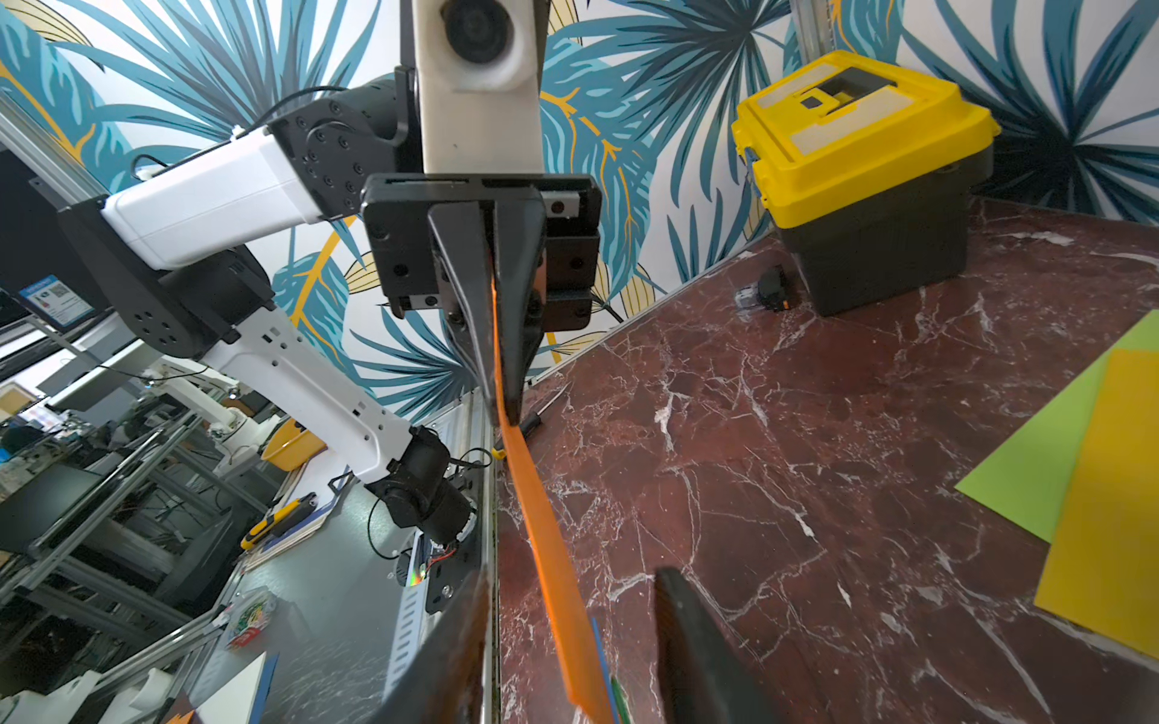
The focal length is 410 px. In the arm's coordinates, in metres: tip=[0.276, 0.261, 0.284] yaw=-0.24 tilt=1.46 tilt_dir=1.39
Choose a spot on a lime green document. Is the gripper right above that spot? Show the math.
Lime green document: at (1020, 481)
Going straight down, the gripper lands: below the image
Error right in the image ≈ 0.225 m
Error up in the image ≈ 0.147 m
Image right, in the arm's axes = (cos(yaw), sin(yaw)) = (cos(-0.24), sin(-0.24)) = (0.971, -0.238)
Image up, in the arm's axes = (-sin(yaw), cos(yaw)) = (0.238, 0.971)
Move = error right × image right + error up × image up = 0.225 × (0.971, -0.238) + 0.147 × (0.238, 0.971) = (0.253, 0.089) m
Goal = tip + move = (0.276, 0.261) + (0.253, 0.089) = (0.529, 0.350) m
Length of the move = √(0.253² + 0.089²) = 0.268 m
Lined up (within 0.02 m)? 0.268 ≥ 0.02, so no
